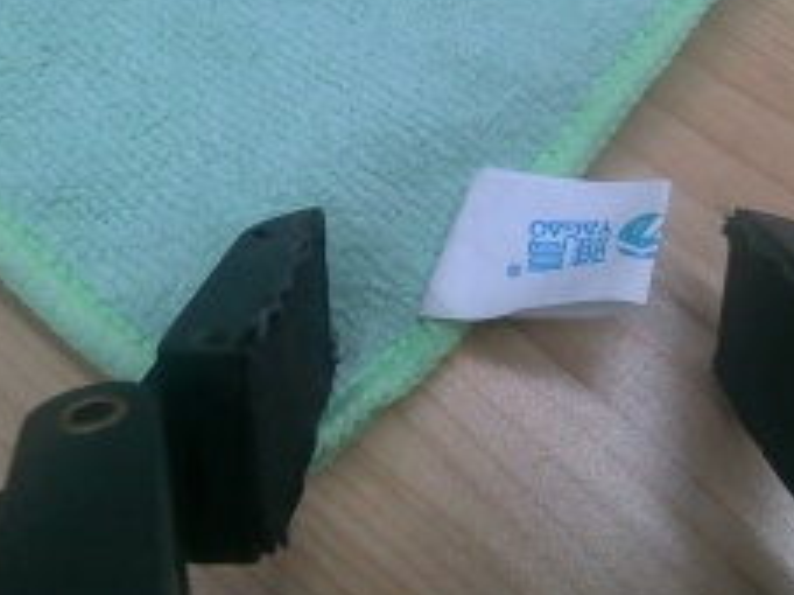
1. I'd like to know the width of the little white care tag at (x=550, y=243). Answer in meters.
About 0.026 meters, judging by the image.
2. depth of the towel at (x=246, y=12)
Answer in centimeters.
Roughly 12.1 centimeters from the viewpoint.
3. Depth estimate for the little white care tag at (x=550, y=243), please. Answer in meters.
Maybe 0.094 meters.
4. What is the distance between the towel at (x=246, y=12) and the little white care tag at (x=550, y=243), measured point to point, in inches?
I'd say 2.5 inches.
